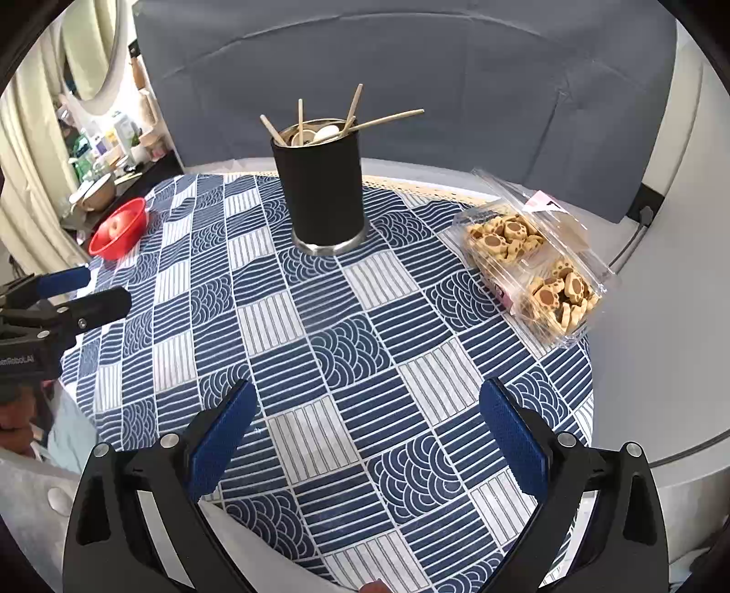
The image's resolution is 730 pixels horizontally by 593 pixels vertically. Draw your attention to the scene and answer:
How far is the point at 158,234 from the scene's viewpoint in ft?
1.48

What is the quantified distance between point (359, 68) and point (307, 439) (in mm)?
549

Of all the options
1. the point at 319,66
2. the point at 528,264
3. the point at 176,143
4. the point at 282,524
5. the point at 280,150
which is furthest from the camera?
the point at 176,143

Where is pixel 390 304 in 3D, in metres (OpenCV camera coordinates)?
(0.030, 0.001, 0.327)

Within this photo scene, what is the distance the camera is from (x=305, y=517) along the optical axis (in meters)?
0.20

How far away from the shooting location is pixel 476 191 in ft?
1.52

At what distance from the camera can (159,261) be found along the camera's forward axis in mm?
412

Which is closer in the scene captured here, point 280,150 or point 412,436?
point 412,436

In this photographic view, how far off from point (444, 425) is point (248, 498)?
0.21 metres

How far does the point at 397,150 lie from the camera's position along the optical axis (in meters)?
0.48

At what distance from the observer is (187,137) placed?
22.23 inches

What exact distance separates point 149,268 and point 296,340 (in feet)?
1.15

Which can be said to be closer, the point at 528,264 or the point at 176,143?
the point at 528,264

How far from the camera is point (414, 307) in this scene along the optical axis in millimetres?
322

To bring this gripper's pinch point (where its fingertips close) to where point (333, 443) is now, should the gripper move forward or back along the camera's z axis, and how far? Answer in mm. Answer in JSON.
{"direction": "forward", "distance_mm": 112}

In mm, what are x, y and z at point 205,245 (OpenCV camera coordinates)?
(-271, -100, 419)

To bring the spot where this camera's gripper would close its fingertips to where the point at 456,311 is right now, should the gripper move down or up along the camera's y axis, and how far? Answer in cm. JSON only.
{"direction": "up", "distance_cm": 2.7}

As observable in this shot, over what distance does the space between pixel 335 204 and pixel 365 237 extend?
0.08 meters

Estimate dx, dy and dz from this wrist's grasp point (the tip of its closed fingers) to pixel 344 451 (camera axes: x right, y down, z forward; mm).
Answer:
(-19, 101, 107)

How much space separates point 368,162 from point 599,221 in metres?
0.51

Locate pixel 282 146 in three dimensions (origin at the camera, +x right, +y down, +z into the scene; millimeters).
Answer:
(-89, -171, 262)

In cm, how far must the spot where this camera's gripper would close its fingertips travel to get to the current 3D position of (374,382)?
15.2

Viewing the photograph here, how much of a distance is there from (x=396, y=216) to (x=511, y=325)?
9.20 inches

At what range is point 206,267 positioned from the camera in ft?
1.27

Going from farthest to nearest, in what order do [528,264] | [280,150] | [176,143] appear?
[176,143]
[528,264]
[280,150]

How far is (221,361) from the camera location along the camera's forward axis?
0.30 m

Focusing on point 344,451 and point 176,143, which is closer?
point 344,451
